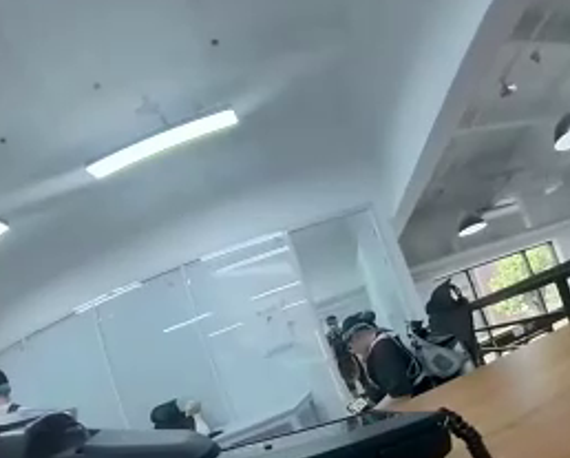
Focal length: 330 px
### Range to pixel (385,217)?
Roughly 359.5 centimeters from the viewpoint.

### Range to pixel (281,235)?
Roughly 370.9 centimeters from the viewpoint.

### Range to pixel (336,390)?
Roughly 308.8 centimeters from the viewpoint.

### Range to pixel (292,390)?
Roughly 317.7 centimeters from the viewpoint.

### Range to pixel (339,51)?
Roughly 319.4 centimeters from the viewpoint.

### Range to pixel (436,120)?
Roughly 207.6 centimeters from the viewpoint.

